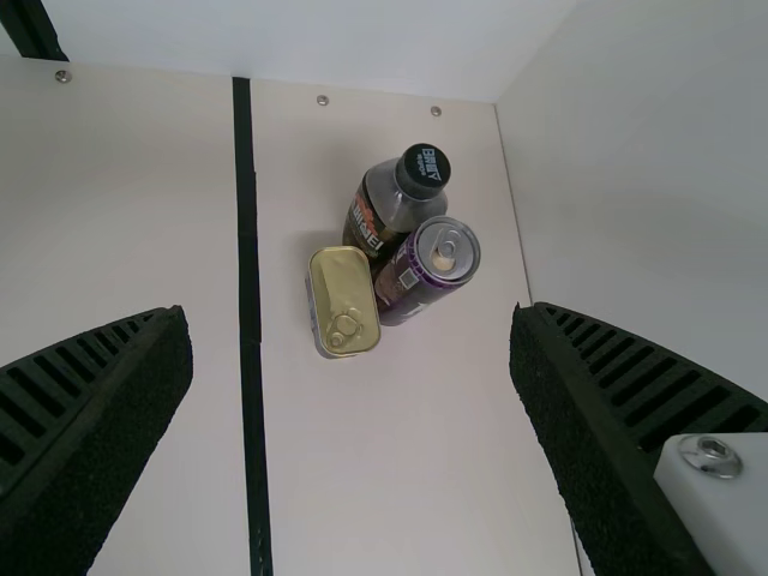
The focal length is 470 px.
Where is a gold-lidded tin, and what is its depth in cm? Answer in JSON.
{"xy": [340, 287], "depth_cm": 43.1}
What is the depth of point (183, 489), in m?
0.389
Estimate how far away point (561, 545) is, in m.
0.470
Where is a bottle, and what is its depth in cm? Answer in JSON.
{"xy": [401, 195], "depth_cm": 36.9}
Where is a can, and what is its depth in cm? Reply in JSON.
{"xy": [436, 261], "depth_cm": 35.2}
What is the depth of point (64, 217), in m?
0.422
